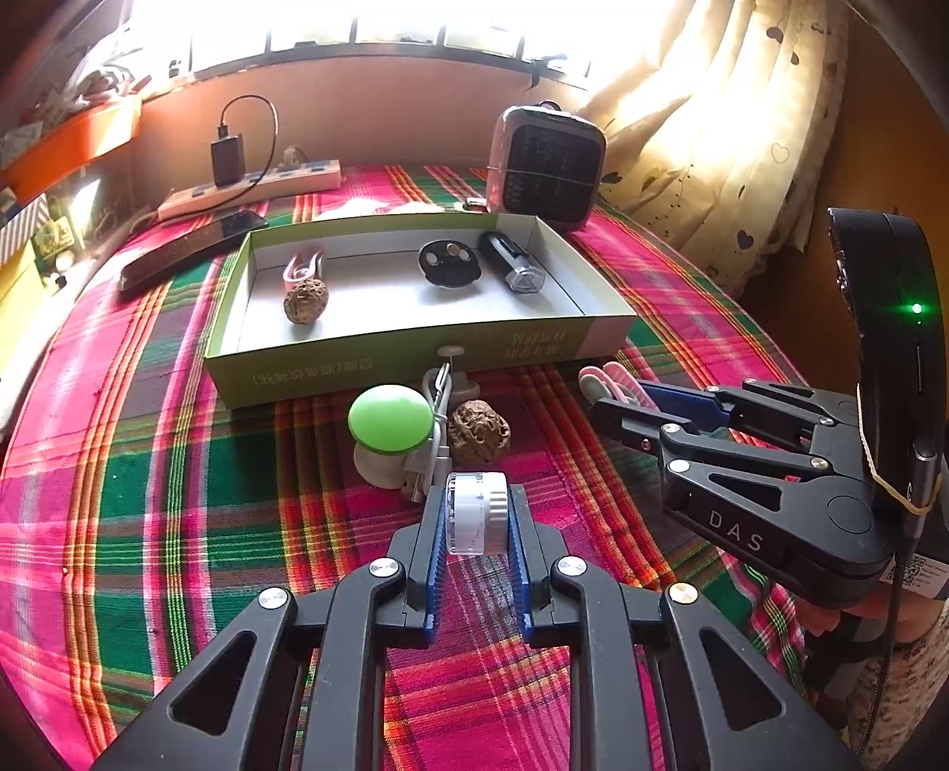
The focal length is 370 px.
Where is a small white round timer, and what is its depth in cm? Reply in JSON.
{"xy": [478, 512], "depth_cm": 10.4}
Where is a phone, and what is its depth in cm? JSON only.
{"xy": [190, 249], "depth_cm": 23.6}
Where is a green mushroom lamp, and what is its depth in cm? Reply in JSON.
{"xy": [389, 423], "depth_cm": 13.6}
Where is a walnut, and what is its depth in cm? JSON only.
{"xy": [304, 300], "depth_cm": 18.8}
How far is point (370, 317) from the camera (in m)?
0.22
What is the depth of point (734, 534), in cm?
8.2
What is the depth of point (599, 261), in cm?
33.3
